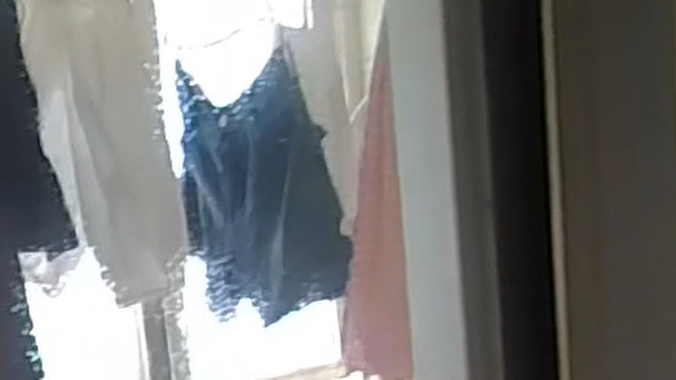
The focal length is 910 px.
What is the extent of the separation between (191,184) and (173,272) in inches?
9.76

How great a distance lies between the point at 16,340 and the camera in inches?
46.83

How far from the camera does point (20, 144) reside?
46.18 inches

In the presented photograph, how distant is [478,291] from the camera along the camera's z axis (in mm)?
395

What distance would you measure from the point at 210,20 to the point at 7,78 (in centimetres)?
41.2

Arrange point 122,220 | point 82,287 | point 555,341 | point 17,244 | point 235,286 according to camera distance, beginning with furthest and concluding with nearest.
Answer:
1. point 82,287
2. point 235,286
3. point 122,220
4. point 17,244
5. point 555,341

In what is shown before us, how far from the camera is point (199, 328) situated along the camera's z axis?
1968 millimetres

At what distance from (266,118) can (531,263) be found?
1.006 m

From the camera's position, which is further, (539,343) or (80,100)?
(80,100)

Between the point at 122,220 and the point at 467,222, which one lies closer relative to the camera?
the point at 467,222

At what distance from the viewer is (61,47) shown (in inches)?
50.53

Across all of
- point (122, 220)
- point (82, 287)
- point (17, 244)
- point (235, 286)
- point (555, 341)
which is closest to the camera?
point (555, 341)

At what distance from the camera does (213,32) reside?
1.489 metres

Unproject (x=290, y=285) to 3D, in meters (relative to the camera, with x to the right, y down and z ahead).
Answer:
(-0.072, 0.142, 1.361)

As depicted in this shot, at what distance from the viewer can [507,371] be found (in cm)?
39.9

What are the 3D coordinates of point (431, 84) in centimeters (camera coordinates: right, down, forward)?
(3.9, -4.4, 39.3)

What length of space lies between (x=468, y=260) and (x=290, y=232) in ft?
3.194

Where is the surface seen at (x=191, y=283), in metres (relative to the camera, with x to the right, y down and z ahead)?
(-0.304, 0.195, 1.880)

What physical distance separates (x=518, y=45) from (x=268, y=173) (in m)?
1.025

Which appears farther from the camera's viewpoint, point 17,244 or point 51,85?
point 51,85

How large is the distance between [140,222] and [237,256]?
233 millimetres

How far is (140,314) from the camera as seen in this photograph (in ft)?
6.036

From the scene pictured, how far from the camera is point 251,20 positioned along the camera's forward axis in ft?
4.802
